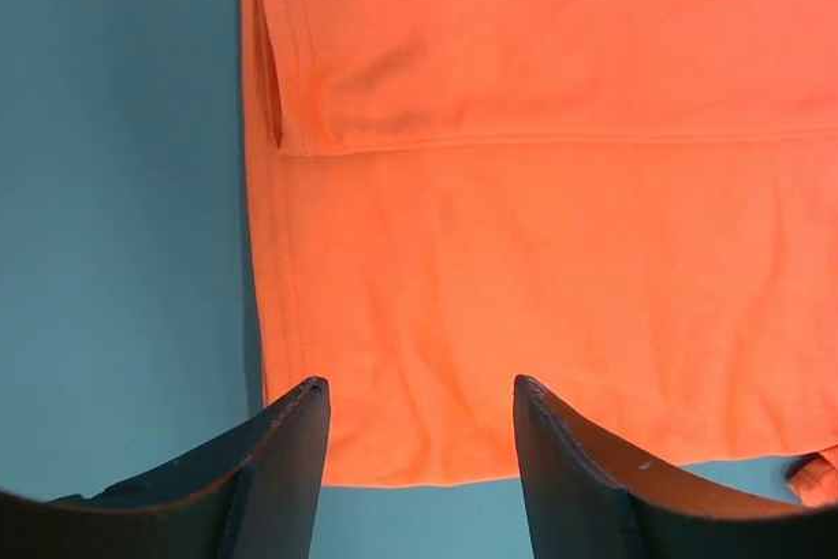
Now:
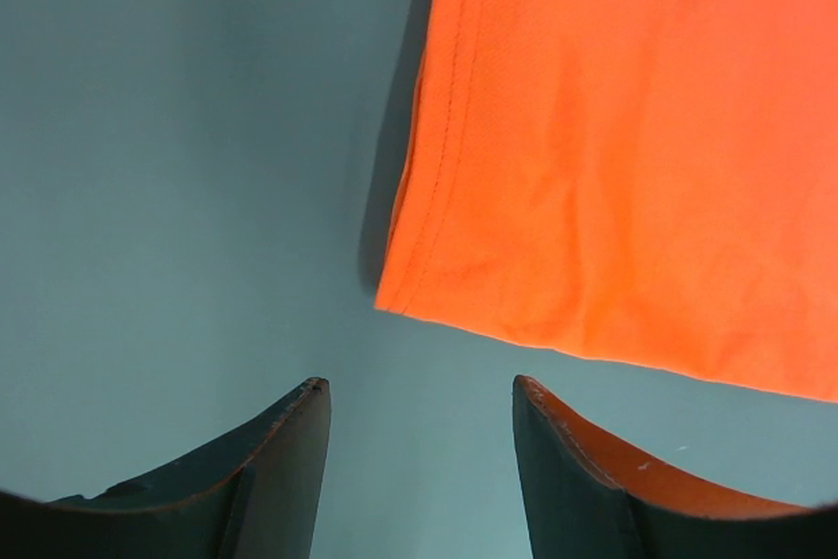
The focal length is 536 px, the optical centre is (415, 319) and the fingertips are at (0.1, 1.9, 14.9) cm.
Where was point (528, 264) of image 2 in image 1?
[381, 429]
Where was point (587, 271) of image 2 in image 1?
[431, 422]
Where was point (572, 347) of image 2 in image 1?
[437, 479]
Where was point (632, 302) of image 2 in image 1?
[477, 434]
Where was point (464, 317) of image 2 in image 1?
[344, 478]
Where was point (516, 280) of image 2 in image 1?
[376, 442]
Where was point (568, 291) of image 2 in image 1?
[420, 440]
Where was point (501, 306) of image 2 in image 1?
[369, 464]
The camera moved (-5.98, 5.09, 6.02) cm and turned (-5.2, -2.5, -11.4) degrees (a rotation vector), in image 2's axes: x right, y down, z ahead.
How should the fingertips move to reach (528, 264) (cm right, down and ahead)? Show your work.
Match in image 1: (381, 429)
Lens distortion: small
With the camera's turn undone = (381, 429) rotated by (5.2, 2.5, 11.4) degrees = (389, 373)
Shift in x = 389 - 528 = -139 px
Pixels from centre = 389 - 415 = -26 px
Depth = (focal length * move right - pixels from centre * move ahead) / shift = (536 * (-5.98) - (-26) * 6.02) / (-139) = (-3205.28 - (-156.52)) / (-139) = -3048.76 / (-139) = 21.9 cm
Right of the camera = (x - centre x) * depth / focal length = (528 - 415) * 21.9 / 536 = 4.6 cm
Down from the camera = (y - centre y) * depth / focal length = (264 - 319) * 21.9 / 536 = -2.2 cm
From the fingertips = (right, down, depth) - fingertips = (4.6, -2.2, 21.9) - (0.1, 1.9, 14.9) = (4.5, -4.1, 7.0) cm
Between the fingers? no
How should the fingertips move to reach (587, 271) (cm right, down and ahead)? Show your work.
Match in image 1: (431, 422)
Lens distortion: small
With the camera's turn undone = (431, 422) rotated by (5.2, 2.5, 11.4) degrees = (438, 376)
Shift in x = 438 - 587 = -149 px
Pixels from centre = 438 - 415 = 23 px
Depth = (focal length * move right - pixels from centre * move ahead) / shift = (536 * (-5.98) - 23 * 6.02) / (-149) = (-3205.28 - 138.46) / (-149) = -3343.74 / (-149) = 22.4 cm
Right of the camera = (x - centre x) * depth / focal length = (587 - 415) * 22.4 / 536 = 7.2 cm
Down from the camera = (y - centre y) * depth / focal length = (271 - 319) * 22.4 / 536 = -2.0 cm
From the fingertips = (right, down, depth) - fingertips = (7.2, -2.0, 22.4) - (0.1, 1.9, 14.9) = (7.1, -3.9, 7.5) cm
Between the fingers? no
